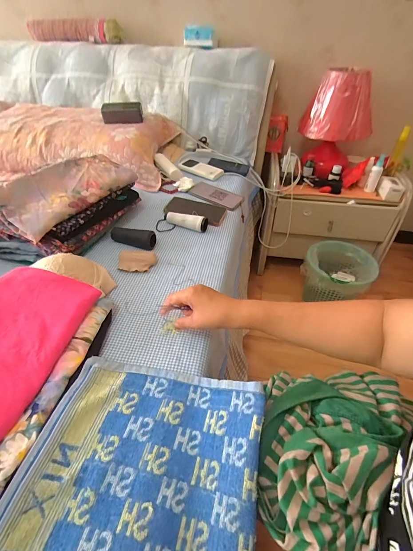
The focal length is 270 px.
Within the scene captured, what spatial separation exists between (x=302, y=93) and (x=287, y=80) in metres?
0.119

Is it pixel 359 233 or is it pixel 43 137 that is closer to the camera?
pixel 43 137

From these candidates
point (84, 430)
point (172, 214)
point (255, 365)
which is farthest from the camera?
point (255, 365)

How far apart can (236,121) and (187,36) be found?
381 mm

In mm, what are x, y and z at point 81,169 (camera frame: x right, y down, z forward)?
(-297, -252, 653)

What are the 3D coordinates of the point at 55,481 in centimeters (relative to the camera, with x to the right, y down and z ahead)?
(-17.2, 23.5, 31.3)

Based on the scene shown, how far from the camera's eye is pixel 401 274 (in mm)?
1318

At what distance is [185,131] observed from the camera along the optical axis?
102.0cm

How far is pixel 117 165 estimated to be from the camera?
2.306 feet

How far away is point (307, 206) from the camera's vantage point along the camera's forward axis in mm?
1057

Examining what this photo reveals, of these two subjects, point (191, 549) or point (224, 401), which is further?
point (224, 401)

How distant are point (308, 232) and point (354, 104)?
46.6 centimetres

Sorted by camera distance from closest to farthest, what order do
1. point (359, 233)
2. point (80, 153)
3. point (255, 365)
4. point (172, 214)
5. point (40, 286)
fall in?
point (40, 286) → point (172, 214) → point (80, 153) → point (255, 365) → point (359, 233)

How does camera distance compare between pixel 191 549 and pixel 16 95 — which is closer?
pixel 191 549

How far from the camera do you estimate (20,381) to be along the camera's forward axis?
36.9cm

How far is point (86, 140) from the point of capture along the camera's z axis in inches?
33.25

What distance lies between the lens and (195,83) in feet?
3.235

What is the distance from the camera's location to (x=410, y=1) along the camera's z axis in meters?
0.877

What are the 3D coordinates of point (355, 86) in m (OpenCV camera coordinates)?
(0.503, -0.640, 0.930)

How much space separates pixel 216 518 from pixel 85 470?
158 mm

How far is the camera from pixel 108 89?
3.495 feet

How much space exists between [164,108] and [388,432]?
1.145 meters

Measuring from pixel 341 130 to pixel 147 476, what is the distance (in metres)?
1.194
